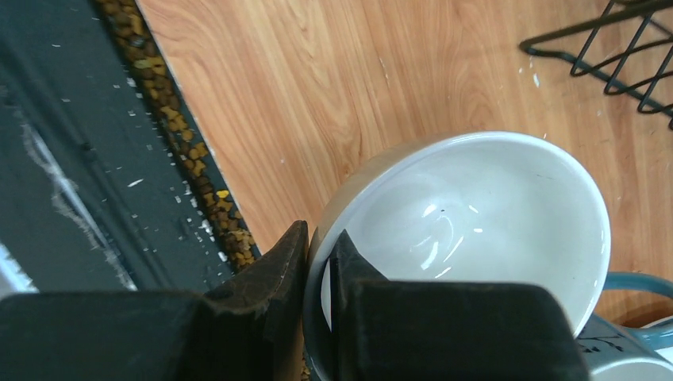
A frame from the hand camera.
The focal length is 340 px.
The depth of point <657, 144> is 242 millimetres.
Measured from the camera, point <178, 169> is 212 millimetres away.
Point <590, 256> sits 128 millimetres from the camera.
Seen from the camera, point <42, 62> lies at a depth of 186 millimetres.
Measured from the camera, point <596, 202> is 117 millimetres away.
